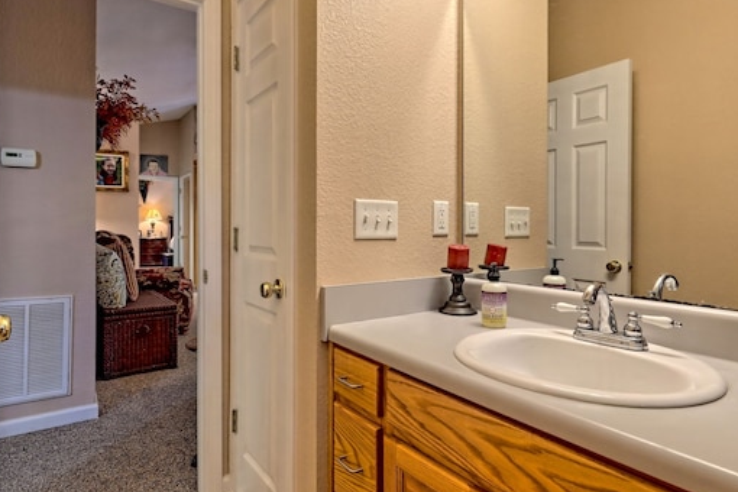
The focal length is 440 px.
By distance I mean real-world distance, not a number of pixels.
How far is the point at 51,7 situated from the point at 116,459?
2391 mm

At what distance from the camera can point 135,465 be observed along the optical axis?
2.08m

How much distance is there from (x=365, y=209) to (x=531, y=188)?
570mm

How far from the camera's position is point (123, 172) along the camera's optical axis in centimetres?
601

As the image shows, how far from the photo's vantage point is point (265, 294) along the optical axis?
1.48m

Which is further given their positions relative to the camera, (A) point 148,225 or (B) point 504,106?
(A) point 148,225

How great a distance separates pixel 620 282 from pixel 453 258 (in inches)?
18.3

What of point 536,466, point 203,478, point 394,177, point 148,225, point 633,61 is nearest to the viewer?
point 536,466

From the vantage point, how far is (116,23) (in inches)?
134

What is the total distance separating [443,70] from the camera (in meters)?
1.57

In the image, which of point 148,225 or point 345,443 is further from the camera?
point 148,225

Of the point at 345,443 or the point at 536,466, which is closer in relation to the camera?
the point at 536,466

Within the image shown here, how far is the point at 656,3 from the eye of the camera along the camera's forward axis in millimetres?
1133

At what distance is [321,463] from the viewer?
4.34 feet

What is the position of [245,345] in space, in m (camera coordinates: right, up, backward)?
(-0.51, -0.40, -1.78)

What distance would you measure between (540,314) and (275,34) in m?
1.27

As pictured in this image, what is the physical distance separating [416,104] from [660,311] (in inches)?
36.6

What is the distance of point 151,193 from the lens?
8453 millimetres

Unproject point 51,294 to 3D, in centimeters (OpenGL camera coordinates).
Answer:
(-177, -27, -238)

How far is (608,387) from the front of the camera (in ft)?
3.33

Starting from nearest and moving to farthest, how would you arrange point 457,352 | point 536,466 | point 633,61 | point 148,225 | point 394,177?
point 536,466
point 457,352
point 633,61
point 394,177
point 148,225

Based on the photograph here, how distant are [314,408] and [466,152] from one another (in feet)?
3.30

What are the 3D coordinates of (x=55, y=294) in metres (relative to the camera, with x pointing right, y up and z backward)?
(-1.75, -0.27, -2.39)
